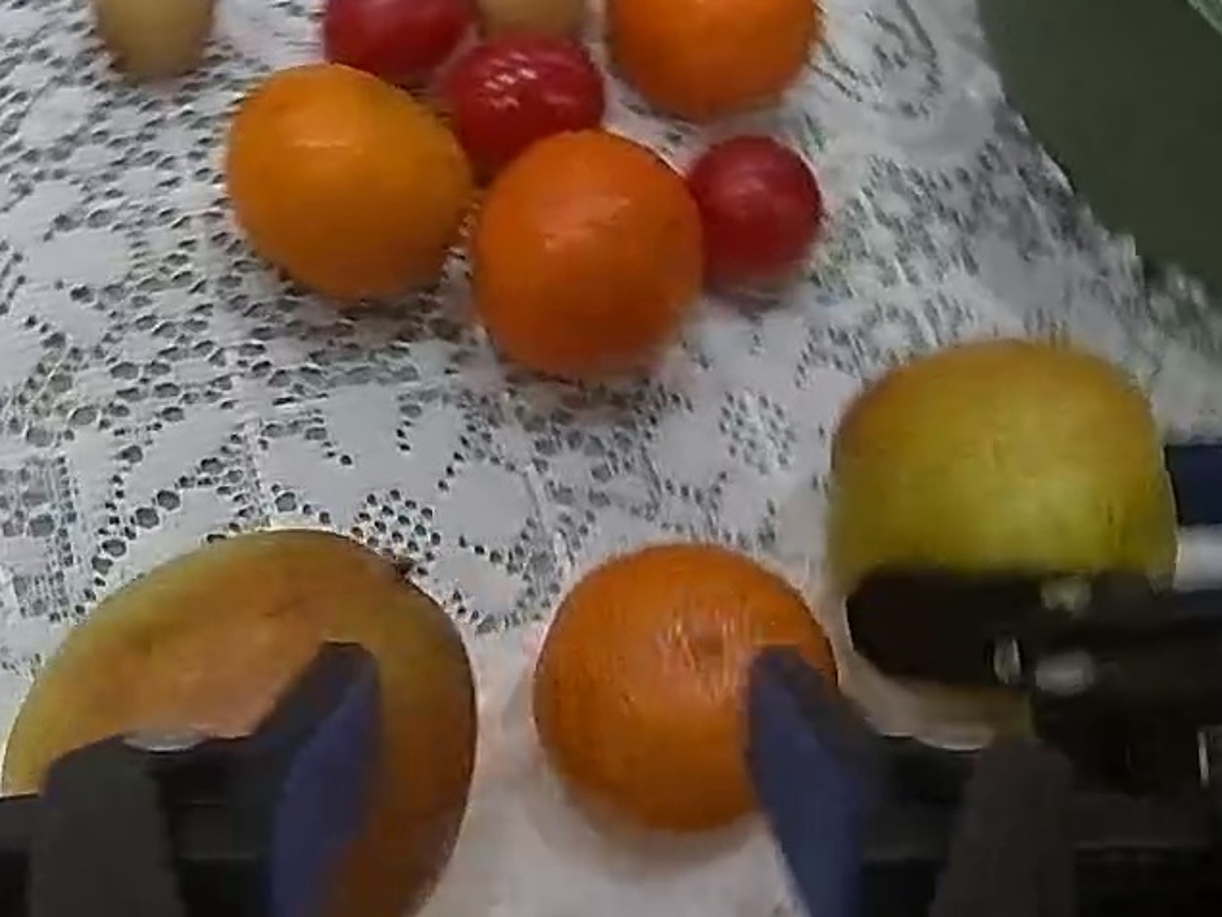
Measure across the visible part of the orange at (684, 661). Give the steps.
Real size ≈ 4.5 cm
Endpoints: (593, 804), (750, 559)
Size in the image = √((750 − 593)² + (804 − 559)²) = 291 px
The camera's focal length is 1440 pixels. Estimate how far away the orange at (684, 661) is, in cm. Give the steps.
Distance from the camera = focal length × real size / size in the image = 1440 × 4.5 / 291 = 22.3 cm
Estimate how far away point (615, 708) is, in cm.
20.8
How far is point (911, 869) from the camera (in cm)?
9.8
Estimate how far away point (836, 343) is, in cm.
29.1
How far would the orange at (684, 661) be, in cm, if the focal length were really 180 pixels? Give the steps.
Distance from the camera = focal length × real size / size in the image = 180 × 4.5 / 291 = 2.8 cm
